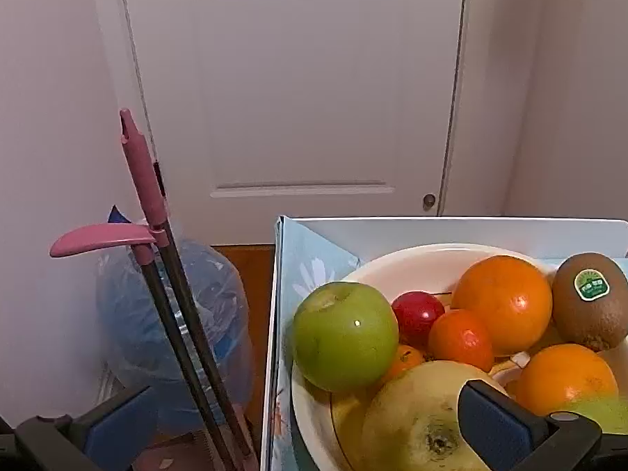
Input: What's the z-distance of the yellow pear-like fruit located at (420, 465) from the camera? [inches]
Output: 7.7 inches
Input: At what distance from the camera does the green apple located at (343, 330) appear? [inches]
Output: 9.2 inches
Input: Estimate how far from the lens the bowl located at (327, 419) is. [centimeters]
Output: 25.2 centimeters
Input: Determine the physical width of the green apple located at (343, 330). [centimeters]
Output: 5.0 centimeters
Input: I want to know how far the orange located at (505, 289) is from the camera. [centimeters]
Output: 27.4 centimeters
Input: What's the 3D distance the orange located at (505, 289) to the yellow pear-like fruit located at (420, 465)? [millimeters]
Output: 123 millimeters
